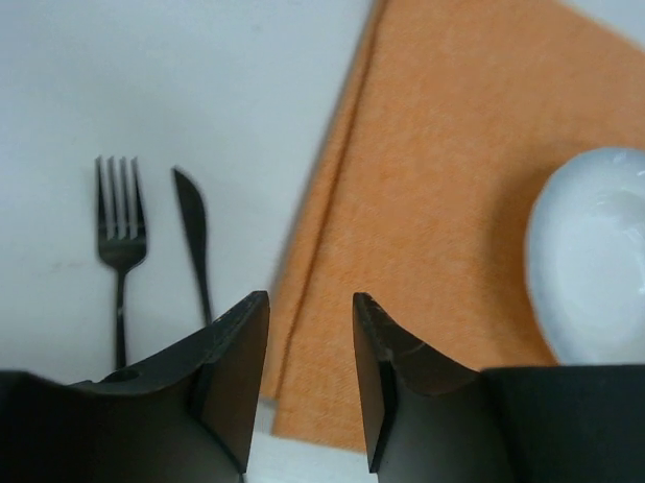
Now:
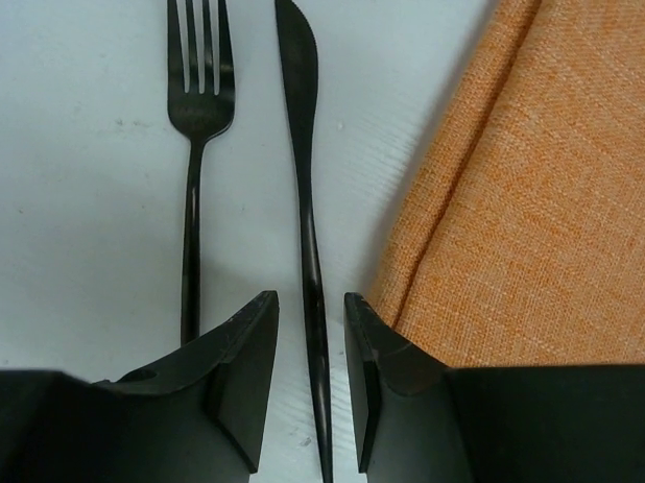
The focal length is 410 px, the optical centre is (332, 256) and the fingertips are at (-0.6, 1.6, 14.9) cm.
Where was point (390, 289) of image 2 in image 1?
[274, 357]
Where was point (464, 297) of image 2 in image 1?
[327, 357]
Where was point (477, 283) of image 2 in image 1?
[335, 345]
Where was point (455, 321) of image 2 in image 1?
[322, 375]
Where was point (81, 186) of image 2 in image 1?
[25, 315]
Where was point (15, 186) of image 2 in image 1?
out of view
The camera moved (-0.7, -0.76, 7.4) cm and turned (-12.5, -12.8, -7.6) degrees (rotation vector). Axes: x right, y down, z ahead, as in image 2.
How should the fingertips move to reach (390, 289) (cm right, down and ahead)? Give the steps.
Same point in image 1: (274, 357)
Lens distortion: small
Without the rotation = (274, 357) rotated by (12.5, 12.8, 7.6) degrees = (360, 263)
Disparity in x = 360 - 390 = -30 px
Pixels from centre = 360 - 332 = 28 px
Depth = (focal length · move right - pixels from centre · move ahead) / disparity = (410 · (-0.7) - 28 · 7.4) / (-30) = (-287 - 207.2) / (-30) = -494.2 / (-30) = 16.5 cm
Right of the camera = (x - centre x) · depth / focal length = (390 - 332) · 16.5 / 410 = 2.3 cm
Down from the camera = (y - centre y) · depth / focal length = (289 - 256) · 16.5 / 410 = 1.3 cm
From the fingertips = (right, down, depth) - fingertips = (2.3, 1.3, 16.5) - (-0.6, 1.6, 14.9) = (2.9, -0.3, 1.6) cm
Would closing now pinch that exact spot? maybe
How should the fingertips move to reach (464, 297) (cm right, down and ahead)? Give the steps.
Same point in image 1: (327, 357)
Lens distortion: small
Without the rotation = (327, 357) rotated by (12.5, 12.8, 7.6) degrees = (411, 271)
Disparity in x = 411 - 464 = -53 px
Pixels from centre = 411 - 332 = 79 px
Depth = (focal length · move right - pixels from centre · move ahead) / disparity = (410 · (-0.7) - 79 · 7.4) / (-53) = (-287 - 584.6) / (-53) = -871.6 / (-53) = 16.4 cm
Right of the camera = (x - centre x) · depth / focal length = (464 - 332) · 16.4 / 410 = 5.3 cm
Down from the camera = (y - centre y) · depth / focal length = (297 - 256) · 16.4 / 410 = 1.6 cm
From the fingertips = (right, down, depth) - fingertips = (5.3, 1.6, 16.4) - (-0.6, 1.6, 14.9) = (5.9, 0.0, 1.5) cm
Would closing now pinch that exact spot? no
